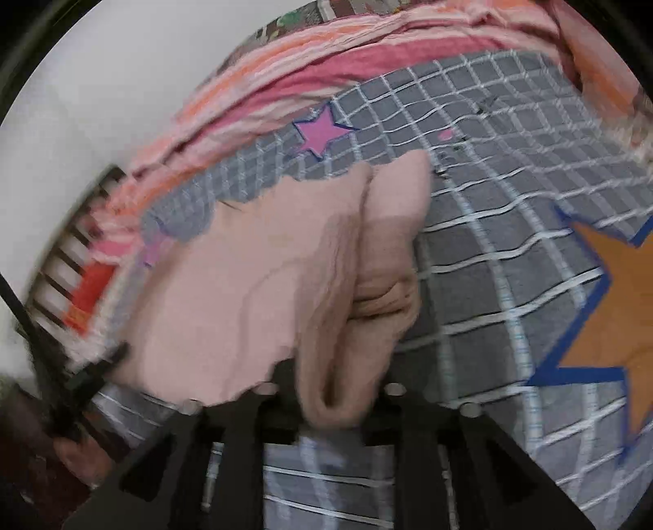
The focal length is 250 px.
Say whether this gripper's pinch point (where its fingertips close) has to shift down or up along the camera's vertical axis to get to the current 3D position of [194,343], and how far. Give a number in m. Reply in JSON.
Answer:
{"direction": "down", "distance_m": 0.024}

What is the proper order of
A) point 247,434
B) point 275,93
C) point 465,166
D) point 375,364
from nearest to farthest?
point 247,434 < point 375,364 < point 465,166 < point 275,93

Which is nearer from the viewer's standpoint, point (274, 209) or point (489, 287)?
point (489, 287)

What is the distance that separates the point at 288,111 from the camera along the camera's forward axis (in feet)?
1.21

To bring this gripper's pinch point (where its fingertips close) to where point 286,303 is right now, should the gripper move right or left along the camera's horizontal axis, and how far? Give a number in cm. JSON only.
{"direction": "left", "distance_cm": 3.2}

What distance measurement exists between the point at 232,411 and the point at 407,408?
57mm

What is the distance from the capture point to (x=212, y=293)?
0.23 m

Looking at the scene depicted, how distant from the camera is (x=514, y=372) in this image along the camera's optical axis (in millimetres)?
89

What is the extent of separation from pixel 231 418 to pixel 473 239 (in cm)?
15.9

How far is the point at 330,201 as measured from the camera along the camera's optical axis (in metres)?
0.23

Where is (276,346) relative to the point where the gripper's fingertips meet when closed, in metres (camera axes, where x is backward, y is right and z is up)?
(-0.027, -0.037, -0.007)

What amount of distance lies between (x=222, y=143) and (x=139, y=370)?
439 millimetres

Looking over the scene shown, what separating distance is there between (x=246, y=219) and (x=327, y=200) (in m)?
0.12

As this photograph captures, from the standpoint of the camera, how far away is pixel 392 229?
0.425ft

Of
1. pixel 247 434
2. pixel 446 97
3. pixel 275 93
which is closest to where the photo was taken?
pixel 247 434

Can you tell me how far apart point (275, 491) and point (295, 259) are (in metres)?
0.18

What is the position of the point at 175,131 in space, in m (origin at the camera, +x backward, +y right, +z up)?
(-0.428, -0.364, 0.343)

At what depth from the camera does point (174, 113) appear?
0.62m

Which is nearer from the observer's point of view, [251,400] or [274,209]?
[251,400]

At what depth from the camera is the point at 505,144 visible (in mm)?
186

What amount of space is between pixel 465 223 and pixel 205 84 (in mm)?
632

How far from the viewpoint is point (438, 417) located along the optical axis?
66mm

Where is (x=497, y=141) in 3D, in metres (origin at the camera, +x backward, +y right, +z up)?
(-0.193, 0.175, 0.144)

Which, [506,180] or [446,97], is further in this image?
[446,97]

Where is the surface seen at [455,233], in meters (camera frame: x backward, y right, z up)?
(-0.150, 0.081, 0.029)

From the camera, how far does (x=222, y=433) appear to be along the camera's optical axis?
6.6cm

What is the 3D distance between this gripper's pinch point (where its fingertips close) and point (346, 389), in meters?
0.05
